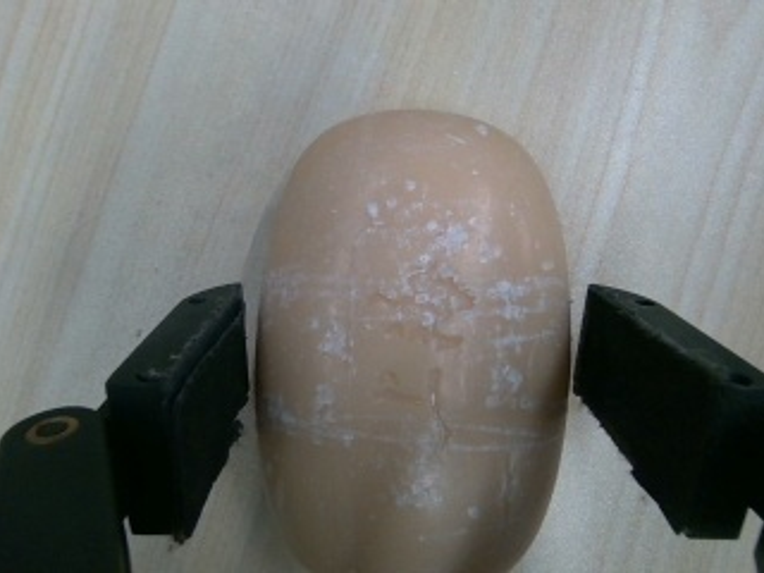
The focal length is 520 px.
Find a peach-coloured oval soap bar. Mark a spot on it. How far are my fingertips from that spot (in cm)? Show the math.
Where the fingertips would meet: at (412, 321), depth ≈ 11.4 cm
Peach-coloured oval soap bar: at (411, 347), depth ≈ 7.6 cm
Ahead = object depth - fingertip depth = 7.6 - 11.4 = -3.8 cm
Right of the fingertips ≈ -0.3 cm
Down from the fingertips ≈ 0.1 cm
Distance = √(ahead² + right² + down²) = √((-3.8)² + (-0.3)² + 0.1²) = 3.8 cm
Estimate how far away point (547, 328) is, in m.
0.080
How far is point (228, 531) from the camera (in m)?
0.114
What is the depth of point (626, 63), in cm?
11.6
